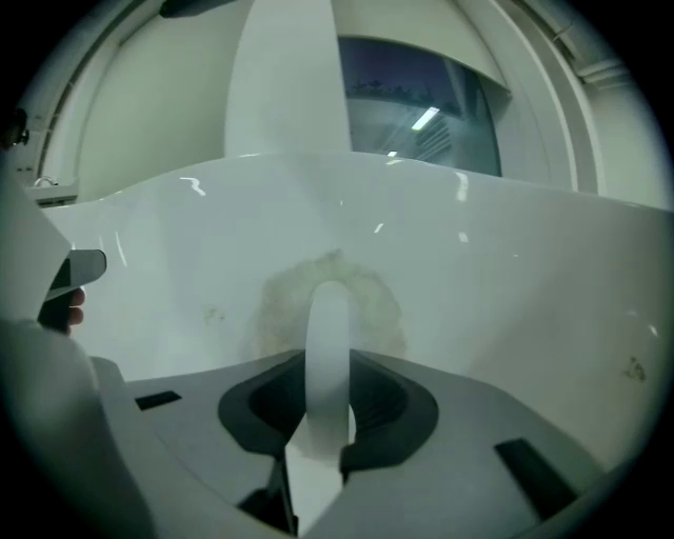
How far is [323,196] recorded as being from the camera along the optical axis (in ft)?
0.463

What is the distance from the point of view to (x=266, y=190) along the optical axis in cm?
14.0

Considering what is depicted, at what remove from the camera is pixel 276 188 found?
140mm
